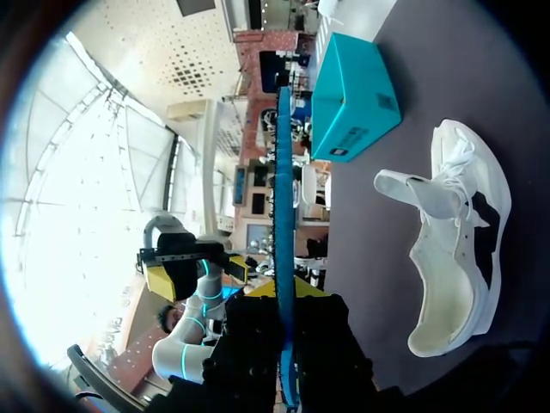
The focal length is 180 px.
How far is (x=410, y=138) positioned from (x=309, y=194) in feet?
4.685

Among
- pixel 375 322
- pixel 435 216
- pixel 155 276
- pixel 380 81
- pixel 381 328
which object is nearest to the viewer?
pixel 435 216

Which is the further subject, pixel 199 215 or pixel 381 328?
pixel 199 215

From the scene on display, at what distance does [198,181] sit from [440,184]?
7.740 metres

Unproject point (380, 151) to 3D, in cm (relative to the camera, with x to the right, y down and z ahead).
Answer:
(24.4, -15.9, 41.4)

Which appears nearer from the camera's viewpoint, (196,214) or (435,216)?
(435,216)

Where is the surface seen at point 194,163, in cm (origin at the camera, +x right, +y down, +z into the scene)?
(-395.4, -205.4, 677.4)

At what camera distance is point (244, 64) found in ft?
15.596

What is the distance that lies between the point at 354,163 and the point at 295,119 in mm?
4533

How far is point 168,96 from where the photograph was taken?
200.24 inches

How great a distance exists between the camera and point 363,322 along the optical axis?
0.420 metres

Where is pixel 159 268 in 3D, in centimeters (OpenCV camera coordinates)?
(-13.4, 5.9, 14.7)

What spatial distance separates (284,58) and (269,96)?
5.302ft

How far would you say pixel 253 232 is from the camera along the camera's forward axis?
7.142 meters

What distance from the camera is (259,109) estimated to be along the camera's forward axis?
597.0cm

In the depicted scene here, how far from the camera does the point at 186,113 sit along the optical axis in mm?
5747

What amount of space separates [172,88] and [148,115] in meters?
1.673

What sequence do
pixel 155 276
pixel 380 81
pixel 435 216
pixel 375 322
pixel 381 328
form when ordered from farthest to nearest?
pixel 375 322 > pixel 381 328 > pixel 380 81 > pixel 155 276 > pixel 435 216

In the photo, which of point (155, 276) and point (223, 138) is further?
point (223, 138)

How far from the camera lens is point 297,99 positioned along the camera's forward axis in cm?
416.3

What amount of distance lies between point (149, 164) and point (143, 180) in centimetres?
74.3

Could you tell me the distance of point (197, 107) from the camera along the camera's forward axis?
19.046ft

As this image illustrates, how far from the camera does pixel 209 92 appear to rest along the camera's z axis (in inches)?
213.13
